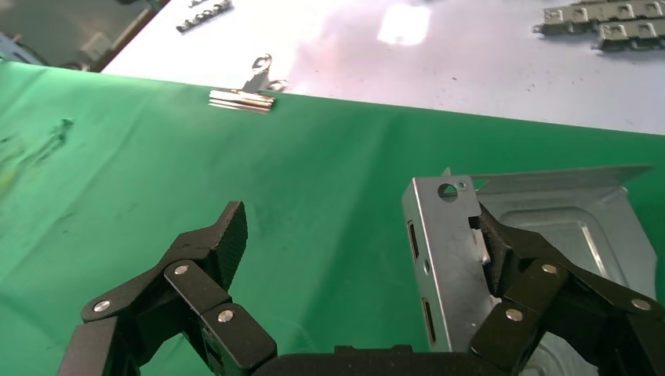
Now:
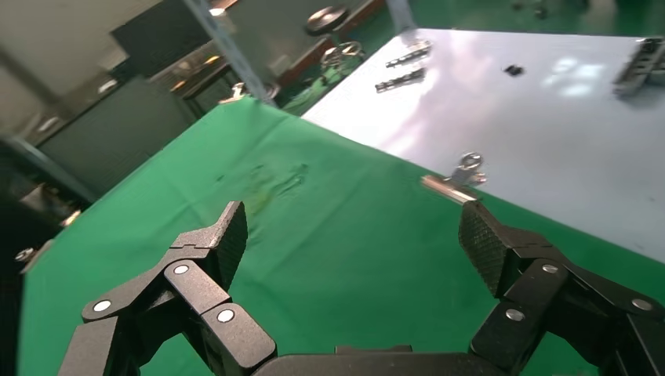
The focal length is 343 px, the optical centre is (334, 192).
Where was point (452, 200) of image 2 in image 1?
[244, 110]
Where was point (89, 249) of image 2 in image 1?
out of view
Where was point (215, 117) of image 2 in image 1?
out of view
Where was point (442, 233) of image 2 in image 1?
[236, 152]
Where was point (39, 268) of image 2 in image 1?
out of view
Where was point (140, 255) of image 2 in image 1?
out of view
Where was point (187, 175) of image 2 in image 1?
out of view
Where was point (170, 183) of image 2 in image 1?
out of view
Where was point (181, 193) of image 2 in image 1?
out of view
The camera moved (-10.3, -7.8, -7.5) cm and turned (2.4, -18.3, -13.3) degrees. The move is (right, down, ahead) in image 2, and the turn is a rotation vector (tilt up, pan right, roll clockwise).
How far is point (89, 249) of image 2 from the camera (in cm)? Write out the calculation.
Match in image 1: out of view, so can't triangulate
Depth ≈ 71.0 cm
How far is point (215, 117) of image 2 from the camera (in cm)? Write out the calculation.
Match in image 1: out of view, so can't triangulate
Depth ≈ 87.1 cm
